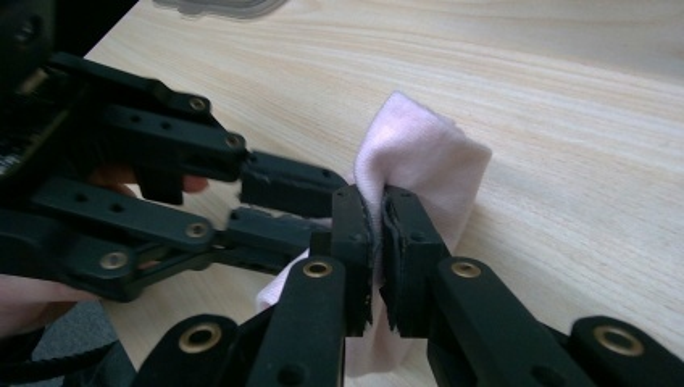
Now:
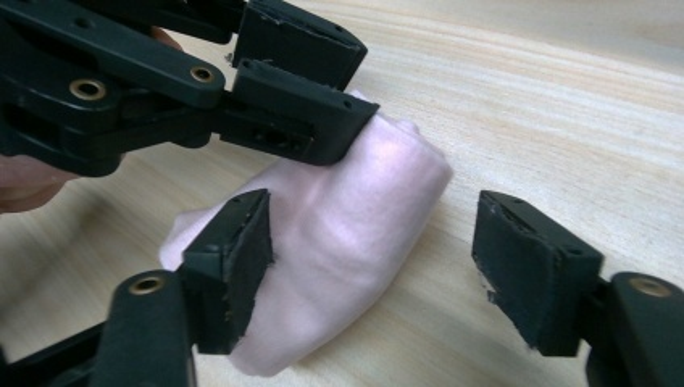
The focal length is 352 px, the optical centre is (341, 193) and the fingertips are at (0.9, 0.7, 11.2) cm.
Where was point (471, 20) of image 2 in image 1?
[510, 43]
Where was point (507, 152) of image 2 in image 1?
[535, 160]
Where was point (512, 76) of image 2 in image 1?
[544, 93]
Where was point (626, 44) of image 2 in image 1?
[659, 64]
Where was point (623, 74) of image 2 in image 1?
[653, 92]
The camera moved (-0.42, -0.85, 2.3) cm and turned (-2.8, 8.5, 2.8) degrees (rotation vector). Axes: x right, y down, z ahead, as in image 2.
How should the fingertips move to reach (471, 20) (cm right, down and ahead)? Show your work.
In image 1: (510, 43)
Lens distortion: small
Without the rotation = (510, 43) rotated by (2.8, -8.5, -2.8) degrees = (445, 25)
Shift in x = 445 - 471 = -26 px
Pixels from centre = 445 - 341 = 104 px
Depth = (focal length * move right - pixels from centre * move ahead) / shift = (352 * (-0.42) - 104 * 2.3) / (-26) = (-147.84 - 239.2) / (-26) = -387.04 / (-26) = 14.9 cm
Right of the camera = (x - centre x) * depth / focal length = (471 - 341) * 14.9 / 352 = 5.5 cm
Down from the camera = (y - centre y) * depth / focal length = (20 - 193) * 14.9 / 352 = -7.3 cm
Offset = (right, down, depth) - fingertips = (5.5, -7.3, 14.9) - (0.9, 0.7, 11.2) = (4.6, -8.0, 3.7) cm
Between the fingers? no
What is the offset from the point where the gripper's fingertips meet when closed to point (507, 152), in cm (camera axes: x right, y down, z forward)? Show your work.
In image 1: (535, 160)
Lens distortion: small
Without the rotation = (535, 160) rotated by (2.8, -8.5, -2.8) degrees = (471, 138)
Shift in x = 471 - 507 = -36 px
Pixels from centre = 471 - 341 = 130 px
Depth = (focal length * move right - pixels from centre * move ahead) / shift = (352 * (-0.42) - 130 * 2.3) / (-36) = (-147.84 - 299) / (-36) = -446.84 / (-36) = 12.4 cm
Right of the camera = (x - centre x) * depth / focal length = (507 - 341) * 12.4 / 352 = 5.8 cm
Down from the camera = (y - centre y) * depth / focal length = (152 - 193) * 12.4 / 352 = -1.4 cm
Offset = (right, down, depth) - fingertips = (5.8, -1.4, 12.4) - (0.9, 0.7, 11.2) = (4.9, -2.1, 1.2) cm
Between the fingers? no
